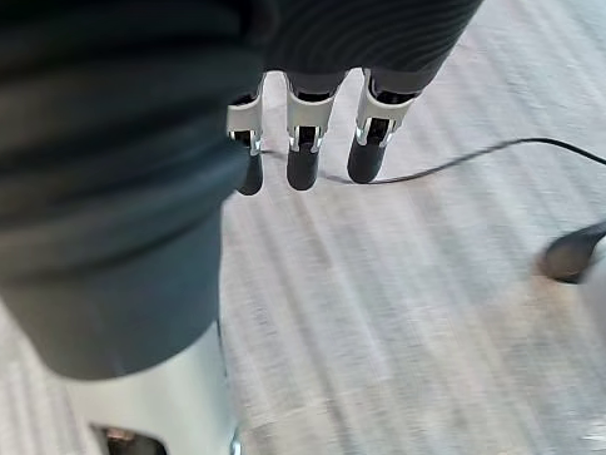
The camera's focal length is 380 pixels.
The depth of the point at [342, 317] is 57cm.
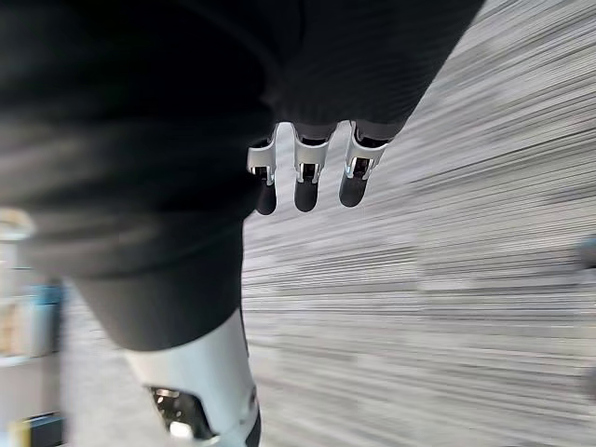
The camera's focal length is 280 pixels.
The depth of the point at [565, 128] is 46cm.
